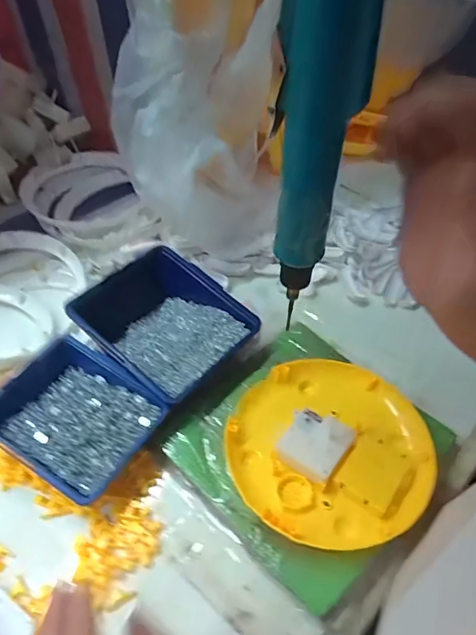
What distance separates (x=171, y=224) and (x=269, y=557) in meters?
0.41

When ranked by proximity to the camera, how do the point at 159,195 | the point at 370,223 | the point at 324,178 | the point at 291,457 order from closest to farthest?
the point at 324,178 → the point at 291,457 → the point at 159,195 → the point at 370,223

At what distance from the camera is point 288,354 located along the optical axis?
495mm

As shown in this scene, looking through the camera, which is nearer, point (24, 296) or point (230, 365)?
point (230, 365)

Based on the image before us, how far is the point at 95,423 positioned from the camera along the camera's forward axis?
0.41m

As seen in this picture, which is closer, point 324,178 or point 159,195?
point 324,178

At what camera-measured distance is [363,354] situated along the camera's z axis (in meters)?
0.53

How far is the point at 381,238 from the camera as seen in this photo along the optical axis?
25.70 inches

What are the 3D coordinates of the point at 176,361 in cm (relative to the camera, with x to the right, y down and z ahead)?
(-6.4, 4.7, 45.4)

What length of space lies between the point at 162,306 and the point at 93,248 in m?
0.14

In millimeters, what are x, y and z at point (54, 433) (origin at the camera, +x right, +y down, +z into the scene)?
(-173, 110, 402)

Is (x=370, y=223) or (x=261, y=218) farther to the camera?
(x=370, y=223)

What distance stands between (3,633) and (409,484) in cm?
34.1

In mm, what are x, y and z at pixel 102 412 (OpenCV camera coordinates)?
(-132, 93, 418)

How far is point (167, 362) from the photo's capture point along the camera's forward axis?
0.45m

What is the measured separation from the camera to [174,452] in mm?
407

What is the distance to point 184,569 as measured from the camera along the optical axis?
351mm

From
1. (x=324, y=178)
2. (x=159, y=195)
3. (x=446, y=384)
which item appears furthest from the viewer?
(x=159, y=195)

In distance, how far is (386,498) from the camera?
36.7cm

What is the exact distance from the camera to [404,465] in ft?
1.24

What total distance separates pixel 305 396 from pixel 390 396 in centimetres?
8.4

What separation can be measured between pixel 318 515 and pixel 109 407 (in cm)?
22.0

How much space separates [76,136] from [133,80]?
0.31 m
